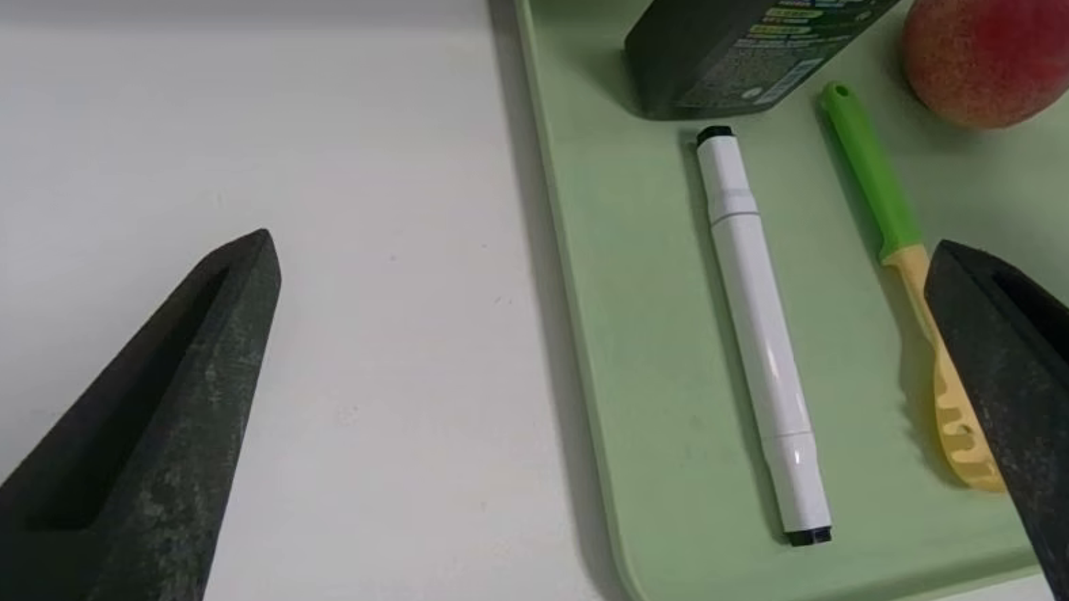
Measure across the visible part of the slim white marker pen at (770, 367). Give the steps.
True size ≈ 15.1 cm
Edges: (714, 127), (811, 543)
Apparent size = sqrt((811 - 714)^2 + (543 - 127)^2) = 427 px
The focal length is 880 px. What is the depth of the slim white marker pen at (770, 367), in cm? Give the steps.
Distance = focal length * true size / apparent size = 880 * 15.1 / 427 = 31.1 cm
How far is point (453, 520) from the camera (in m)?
0.264
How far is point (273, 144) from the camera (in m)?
0.282
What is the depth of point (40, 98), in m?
0.262
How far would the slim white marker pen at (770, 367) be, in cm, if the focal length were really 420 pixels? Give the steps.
Distance = focal length * true size / apparent size = 420 * 15.1 / 427 = 14.9 cm
